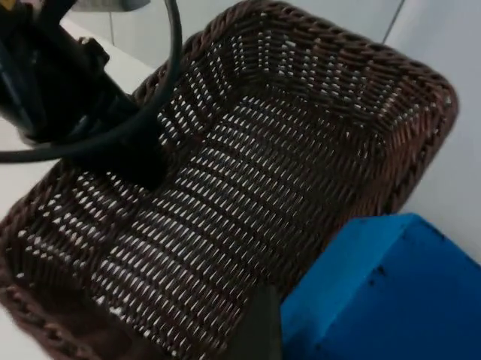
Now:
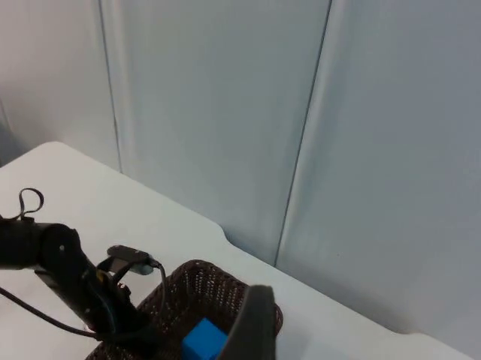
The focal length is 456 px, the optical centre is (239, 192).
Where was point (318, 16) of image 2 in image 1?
out of view
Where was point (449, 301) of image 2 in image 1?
out of view
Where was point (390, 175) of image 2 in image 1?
out of view
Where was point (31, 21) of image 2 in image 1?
out of view
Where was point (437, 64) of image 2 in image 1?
out of view
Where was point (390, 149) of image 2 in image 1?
out of view
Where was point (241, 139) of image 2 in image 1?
out of view
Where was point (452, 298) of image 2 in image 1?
out of view
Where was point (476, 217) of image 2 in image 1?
out of view
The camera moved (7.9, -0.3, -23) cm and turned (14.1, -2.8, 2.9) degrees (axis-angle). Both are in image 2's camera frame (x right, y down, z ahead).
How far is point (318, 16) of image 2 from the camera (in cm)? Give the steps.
In image 1: out of view, so can't triangulate
Depth: about 56.8 cm
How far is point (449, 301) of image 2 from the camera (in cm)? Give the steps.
In image 1: out of view, so can't triangulate
Depth: about 71.4 cm
